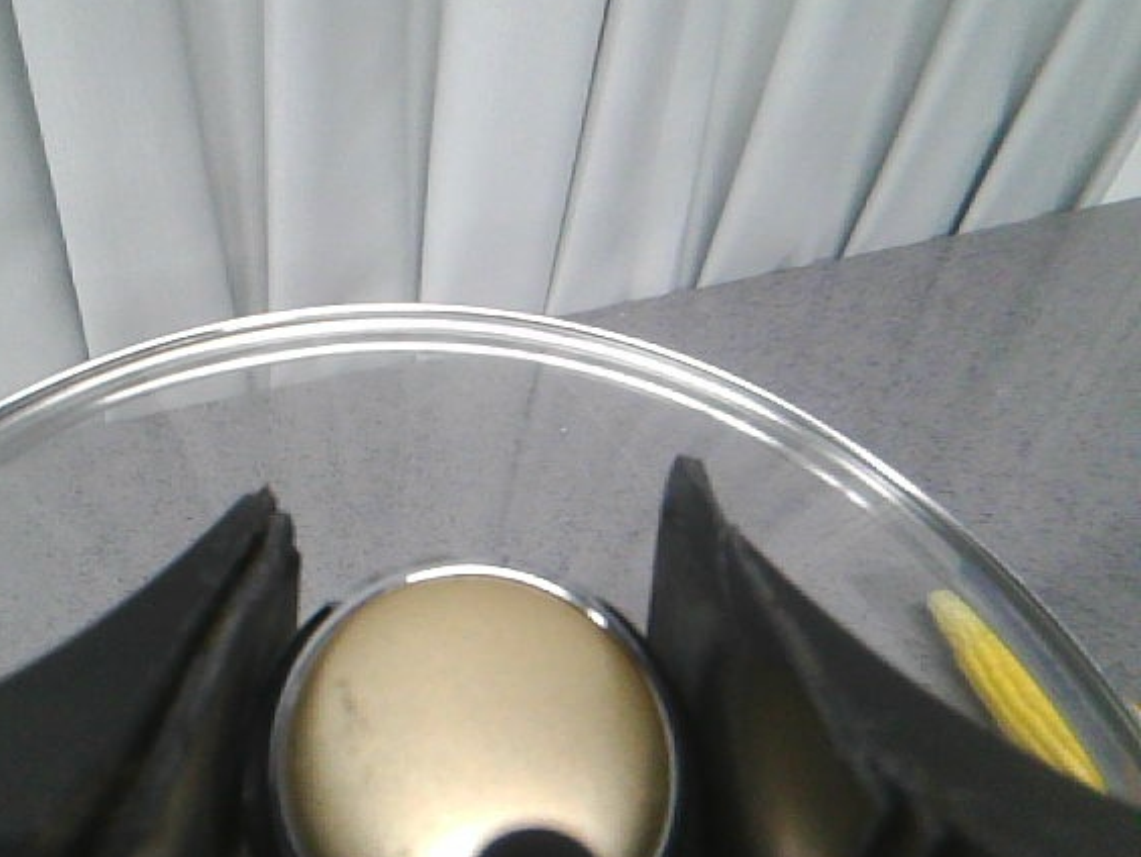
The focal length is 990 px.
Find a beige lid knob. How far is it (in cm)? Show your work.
Pixel: (469, 710)
Edges: (275, 723), (669, 723)
Apparent size = 669 - 275 = 394 px
Real size ≈ 3.8 cm
Distance = focal length * real size / apparent size = 990 * 3.8 / 394 = 9.5 cm
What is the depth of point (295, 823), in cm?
8.7
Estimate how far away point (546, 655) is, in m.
0.10
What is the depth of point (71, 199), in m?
0.46
